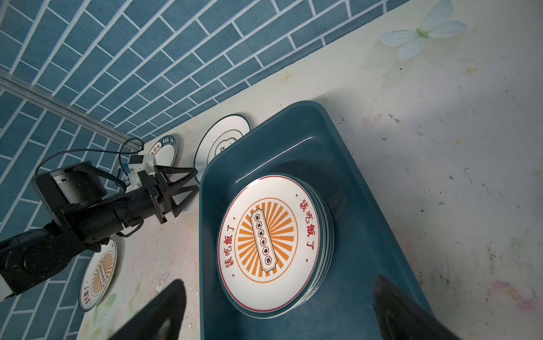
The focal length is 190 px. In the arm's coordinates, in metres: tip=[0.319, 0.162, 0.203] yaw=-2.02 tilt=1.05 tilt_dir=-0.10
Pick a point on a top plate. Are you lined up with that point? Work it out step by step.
Top plate: pixel (230, 128)
Where the gripper would land if lowered straight down: (352, 286)
Error right in the image ≈ -0.227 m
Error up in the image ≈ 0.329 m
Image right, in the arm's axes = (cos(yaw), sin(yaw)) = (cos(-2.02), sin(-2.02)) = (-0.434, -0.901)
Image up, in the arm's axes = (-sin(yaw), cos(yaw)) = (0.901, -0.434)
Move = error right * image right + error up * image up = -0.227 * (-0.434, -0.901) + 0.329 * (0.901, -0.434) = (0.395, 0.062) m
Goal = tip + move = (0.319, 0.162) + (0.395, 0.062) = (0.714, 0.224) m
Distance to move = sqrt(0.395^2 + 0.062^2) = 0.400 m
Lined up (within 0.02 m)? 0.400 >= 0.02, so no
